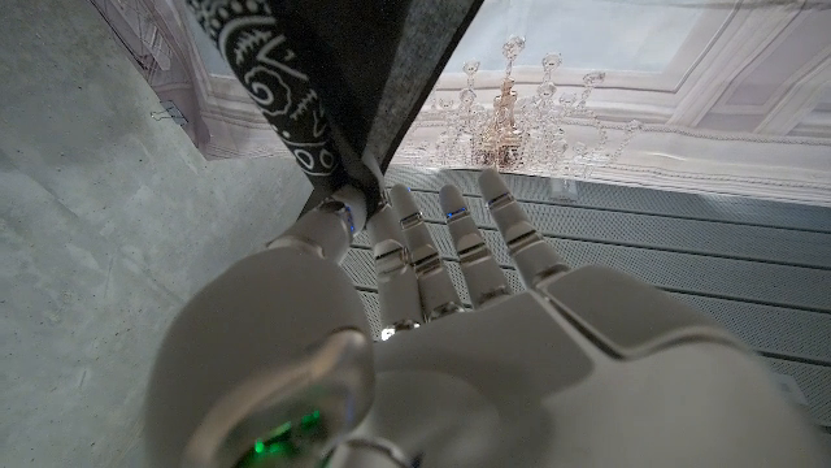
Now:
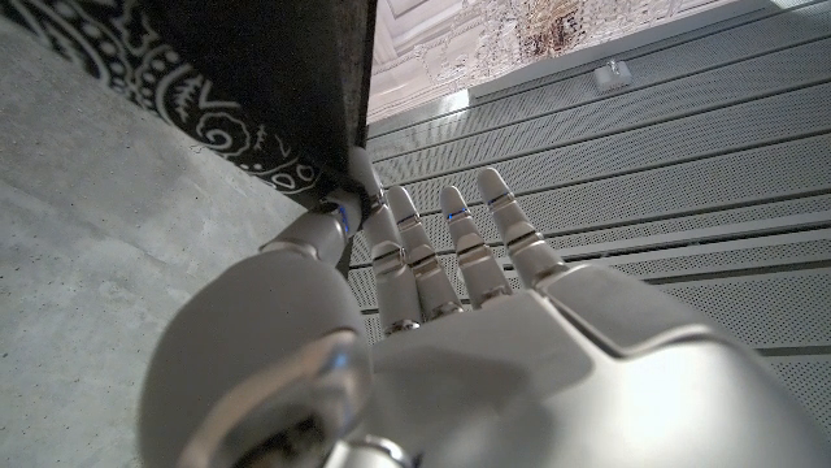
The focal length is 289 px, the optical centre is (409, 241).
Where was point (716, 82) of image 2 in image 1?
[635, 225]
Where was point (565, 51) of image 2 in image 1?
[507, 170]
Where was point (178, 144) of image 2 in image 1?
[139, 102]
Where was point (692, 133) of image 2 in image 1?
[609, 259]
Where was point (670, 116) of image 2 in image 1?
[597, 239]
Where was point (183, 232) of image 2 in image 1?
[111, 190]
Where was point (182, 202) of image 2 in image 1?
[121, 159]
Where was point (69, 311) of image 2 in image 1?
out of view
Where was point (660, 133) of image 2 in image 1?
[586, 250]
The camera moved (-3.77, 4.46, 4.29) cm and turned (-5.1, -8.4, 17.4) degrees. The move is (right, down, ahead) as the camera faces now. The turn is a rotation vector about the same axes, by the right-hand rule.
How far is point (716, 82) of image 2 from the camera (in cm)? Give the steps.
In image 1: (635, 225)
Lens distortion: small, but non-square pixels can throw off triangulation
Depth by eye ~ 113.6 cm
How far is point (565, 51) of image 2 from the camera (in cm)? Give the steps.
In image 1: (507, 170)
Lens distortion: small, but non-square pixels can throw off triangulation
Depth by eye ~ 44.7 cm
